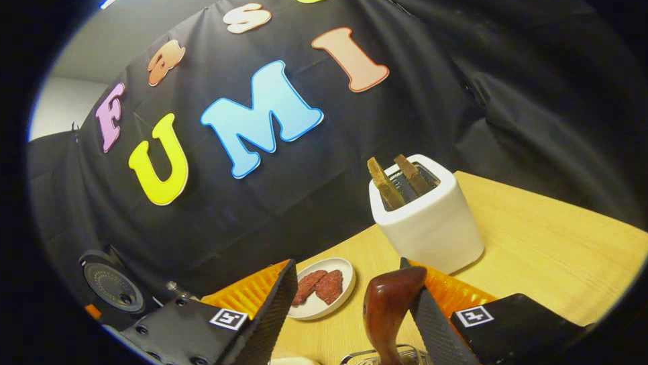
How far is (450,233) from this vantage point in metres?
0.235

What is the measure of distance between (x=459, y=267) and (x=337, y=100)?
58.8cm

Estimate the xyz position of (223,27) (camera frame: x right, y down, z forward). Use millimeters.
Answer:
(-434, -691, 578)

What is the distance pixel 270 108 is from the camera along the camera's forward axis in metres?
0.614

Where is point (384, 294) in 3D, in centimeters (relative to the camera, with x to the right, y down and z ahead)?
(2.8, 6.3, 8.9)

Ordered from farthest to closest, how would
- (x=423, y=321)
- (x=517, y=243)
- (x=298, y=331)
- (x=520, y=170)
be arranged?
(x=520, y=170) → (x=298, y=331) → (x=517, y=243) → (x=423, y=321)

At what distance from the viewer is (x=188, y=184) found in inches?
24.95

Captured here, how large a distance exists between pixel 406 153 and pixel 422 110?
182 millimetres

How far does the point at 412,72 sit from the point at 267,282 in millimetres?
751

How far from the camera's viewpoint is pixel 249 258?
0.670m

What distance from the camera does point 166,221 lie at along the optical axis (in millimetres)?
647

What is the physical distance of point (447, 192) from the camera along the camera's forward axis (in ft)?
0.724

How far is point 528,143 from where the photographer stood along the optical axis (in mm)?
421

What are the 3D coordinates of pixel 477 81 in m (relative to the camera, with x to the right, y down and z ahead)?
(0.501, -0.378, 0.500)

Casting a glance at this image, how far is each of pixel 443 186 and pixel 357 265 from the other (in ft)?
1.049

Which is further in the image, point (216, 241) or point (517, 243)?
point (216, 241)

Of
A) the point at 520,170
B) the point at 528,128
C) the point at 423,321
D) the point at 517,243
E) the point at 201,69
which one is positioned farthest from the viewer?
the point at 201,69

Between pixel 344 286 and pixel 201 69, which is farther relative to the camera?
pixel 201 69

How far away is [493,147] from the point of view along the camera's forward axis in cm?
55.5

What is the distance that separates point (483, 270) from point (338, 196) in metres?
0.468

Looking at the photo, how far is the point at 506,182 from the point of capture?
1.815ft

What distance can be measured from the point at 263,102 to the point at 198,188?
38.3 centimetres

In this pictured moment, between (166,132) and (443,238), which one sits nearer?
(443,238)
